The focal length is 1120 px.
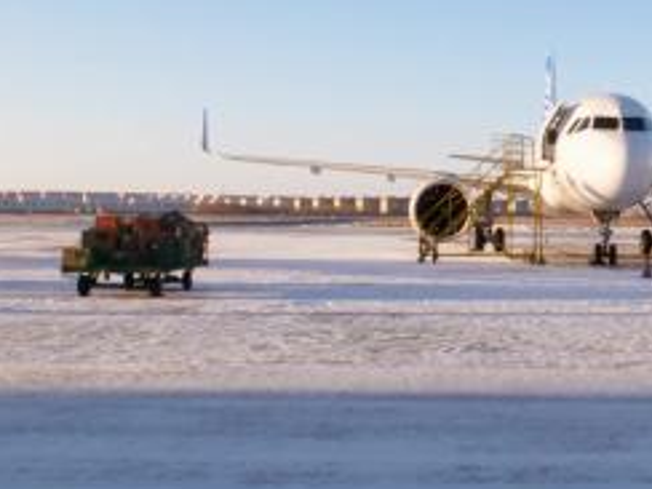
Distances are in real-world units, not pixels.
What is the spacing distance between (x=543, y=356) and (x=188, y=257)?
10.2 meters

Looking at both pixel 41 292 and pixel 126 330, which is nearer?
pixel 126 330

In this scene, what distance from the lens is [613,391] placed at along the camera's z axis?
8.78m

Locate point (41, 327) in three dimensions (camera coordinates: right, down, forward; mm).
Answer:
(-3293, 998, 14293)

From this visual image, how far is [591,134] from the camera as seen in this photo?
25.2 metres

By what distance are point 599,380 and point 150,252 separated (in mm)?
11298

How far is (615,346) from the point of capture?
38.0ft

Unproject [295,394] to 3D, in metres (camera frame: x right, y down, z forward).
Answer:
(-0.22, 1.18, 9.04)

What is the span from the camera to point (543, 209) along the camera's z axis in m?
31.5

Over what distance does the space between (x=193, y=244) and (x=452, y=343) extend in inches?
365

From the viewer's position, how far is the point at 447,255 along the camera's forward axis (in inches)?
1338

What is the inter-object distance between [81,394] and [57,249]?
29592mm

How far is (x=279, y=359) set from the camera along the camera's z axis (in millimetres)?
11113

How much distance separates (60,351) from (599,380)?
5.55m

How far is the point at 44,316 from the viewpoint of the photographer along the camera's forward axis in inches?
615

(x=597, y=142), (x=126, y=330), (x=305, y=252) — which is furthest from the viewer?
(x=305, y=252)

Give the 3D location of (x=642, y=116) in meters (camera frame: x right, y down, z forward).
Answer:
(7.36, -3.04, 25.38)

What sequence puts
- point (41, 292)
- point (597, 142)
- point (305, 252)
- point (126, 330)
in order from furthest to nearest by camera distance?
point (305, 252), point (597, 142), point (41, 292), point (126, 330)

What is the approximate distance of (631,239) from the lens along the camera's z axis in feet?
176

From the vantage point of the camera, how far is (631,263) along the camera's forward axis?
29.7 m

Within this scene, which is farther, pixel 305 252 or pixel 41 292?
pixel 305 252

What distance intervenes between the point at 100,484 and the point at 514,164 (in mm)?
25379
